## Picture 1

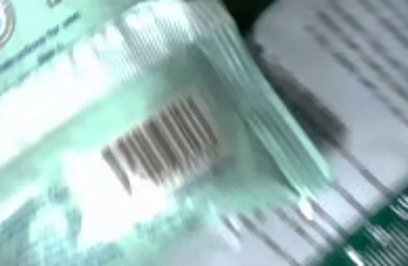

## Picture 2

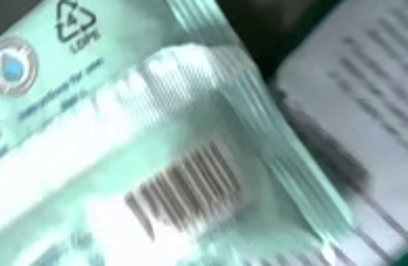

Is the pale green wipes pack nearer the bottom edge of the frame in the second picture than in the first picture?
yes
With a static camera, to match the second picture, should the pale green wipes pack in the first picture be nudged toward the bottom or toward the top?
toward the bottom
